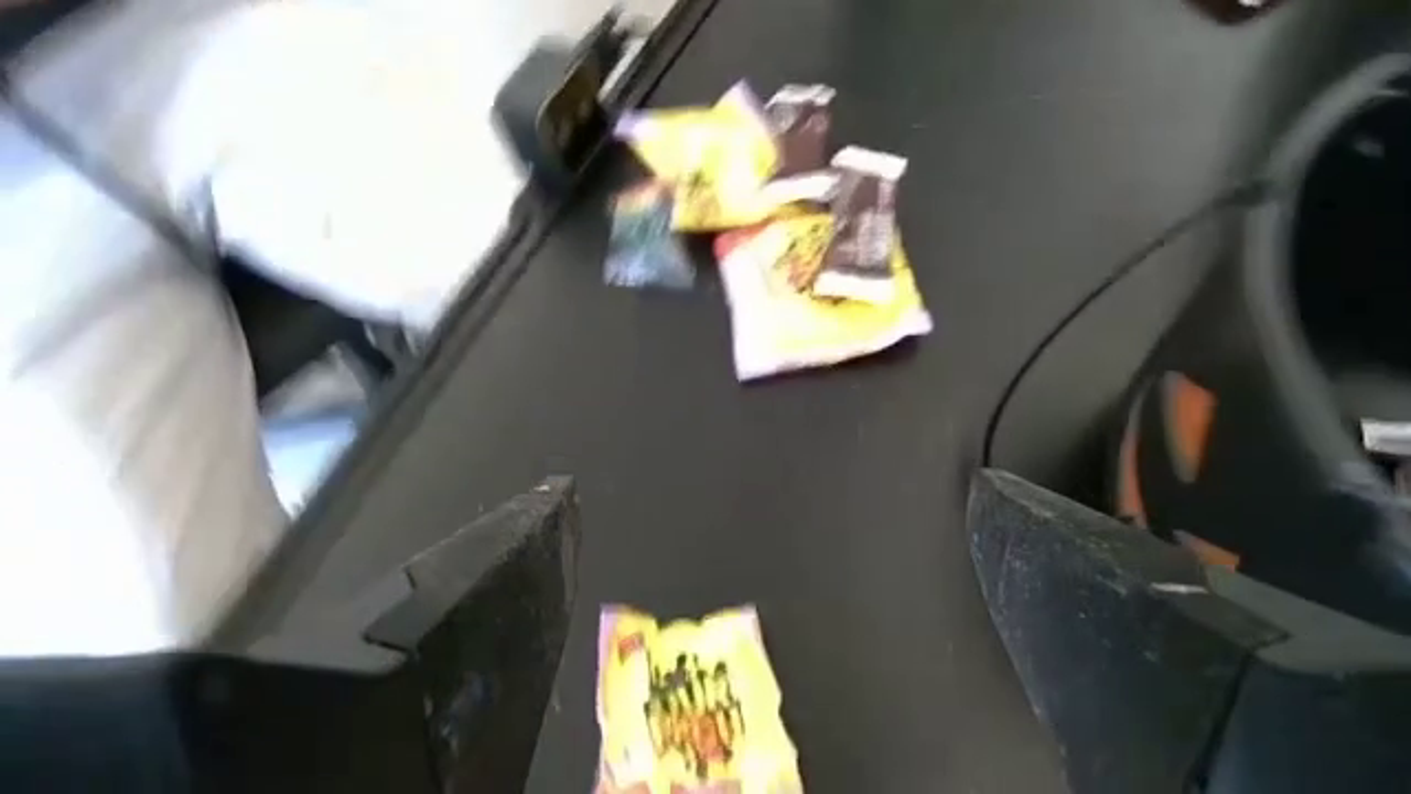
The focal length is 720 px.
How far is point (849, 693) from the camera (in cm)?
24.5
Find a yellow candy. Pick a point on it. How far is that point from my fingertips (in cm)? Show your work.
Where the fingertips would meet: pixel (772, 515), depth ≈ 10.9 cm
Yellow candy: pixel (686, 695), depth ≈ 23.8 cm
Forward = object depth − fingertip depth = 23.8 − 10.9 = 12.9 cm
Right of the fingertips ≈ -1.6 cm
Down from the fingertips ≈ 8.2 cm
Straight-line distance = √(forward² + right² + down²) = √(12.9² + (-1.6)² + 8.2²) = 15.4 cm
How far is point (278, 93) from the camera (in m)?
0.579
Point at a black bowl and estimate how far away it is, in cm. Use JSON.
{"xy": [1323, 331], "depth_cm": 25.6}
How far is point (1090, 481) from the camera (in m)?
0.264
